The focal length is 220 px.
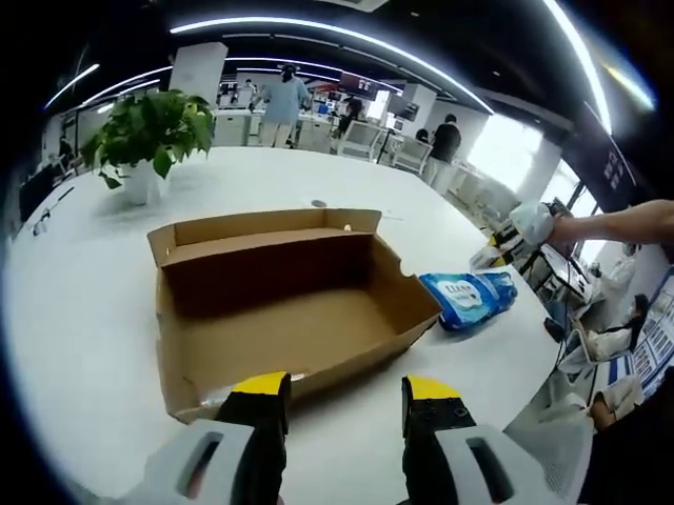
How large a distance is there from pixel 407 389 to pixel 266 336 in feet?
0.67

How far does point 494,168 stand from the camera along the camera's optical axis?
3.42 m

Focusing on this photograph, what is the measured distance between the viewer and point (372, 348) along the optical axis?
0.19 metres

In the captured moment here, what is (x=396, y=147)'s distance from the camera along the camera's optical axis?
2955mm

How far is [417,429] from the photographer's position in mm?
61

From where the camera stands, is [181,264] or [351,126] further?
[351,126]

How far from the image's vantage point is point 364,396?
232 mm

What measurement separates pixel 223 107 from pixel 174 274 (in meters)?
5.51

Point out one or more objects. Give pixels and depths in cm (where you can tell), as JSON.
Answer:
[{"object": "round white table", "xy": [84, 316]}, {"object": "potted green plant", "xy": [147, 132]}, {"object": "brown cardboard shoe box", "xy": [284, 305], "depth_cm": 29.3}]

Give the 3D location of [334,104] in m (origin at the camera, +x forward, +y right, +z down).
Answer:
(3.941, -0.282, -3.845)

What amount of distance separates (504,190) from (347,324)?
168.51 inches

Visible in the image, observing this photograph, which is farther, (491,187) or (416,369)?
(491,187)

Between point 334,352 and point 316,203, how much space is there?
0.40 metres

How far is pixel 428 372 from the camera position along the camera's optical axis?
0.27 meters

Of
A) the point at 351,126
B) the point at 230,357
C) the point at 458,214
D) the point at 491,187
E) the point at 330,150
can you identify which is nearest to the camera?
the point at 230,357

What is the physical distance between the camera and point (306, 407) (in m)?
0.20

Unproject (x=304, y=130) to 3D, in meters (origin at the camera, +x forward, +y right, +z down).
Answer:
(2.454, -0.555, -1.897)

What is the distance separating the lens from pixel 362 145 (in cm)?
238.9
